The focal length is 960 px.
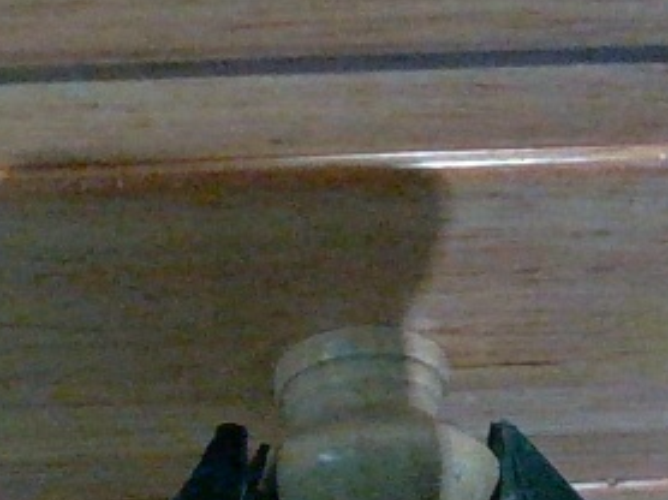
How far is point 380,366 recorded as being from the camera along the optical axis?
98 millimetres

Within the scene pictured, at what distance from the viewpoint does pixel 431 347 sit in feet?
0.335

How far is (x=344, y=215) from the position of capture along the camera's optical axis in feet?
0.279

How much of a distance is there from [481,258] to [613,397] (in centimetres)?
3.8

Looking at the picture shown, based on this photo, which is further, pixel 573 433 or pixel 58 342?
pixel 573 433

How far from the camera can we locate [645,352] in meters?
0.108

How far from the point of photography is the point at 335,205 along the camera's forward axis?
0.084 m

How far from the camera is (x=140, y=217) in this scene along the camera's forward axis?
0.269 ft

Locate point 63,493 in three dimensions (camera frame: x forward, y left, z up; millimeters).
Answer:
(133, 38, -35)

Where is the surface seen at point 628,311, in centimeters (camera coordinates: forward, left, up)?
(10.1, -3.0, -0.6)

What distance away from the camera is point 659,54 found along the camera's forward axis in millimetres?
75

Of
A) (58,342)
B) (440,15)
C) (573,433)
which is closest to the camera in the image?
(440,15)

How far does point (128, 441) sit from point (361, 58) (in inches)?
2.62

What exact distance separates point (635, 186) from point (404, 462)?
0.032 meters

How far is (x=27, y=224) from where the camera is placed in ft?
0.266

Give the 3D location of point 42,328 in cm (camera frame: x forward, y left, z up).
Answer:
(9.4, 2.9, -0.8)

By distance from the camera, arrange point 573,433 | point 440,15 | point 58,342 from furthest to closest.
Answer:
point 573,433 → point 58,342 → point 440,15

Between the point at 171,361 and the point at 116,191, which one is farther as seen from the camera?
the point at 171,361

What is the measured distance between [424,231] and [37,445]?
0.061 m

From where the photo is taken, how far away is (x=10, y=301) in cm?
9.0

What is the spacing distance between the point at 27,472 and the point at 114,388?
0.098 feet

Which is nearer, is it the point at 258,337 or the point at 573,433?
the point at 258,337
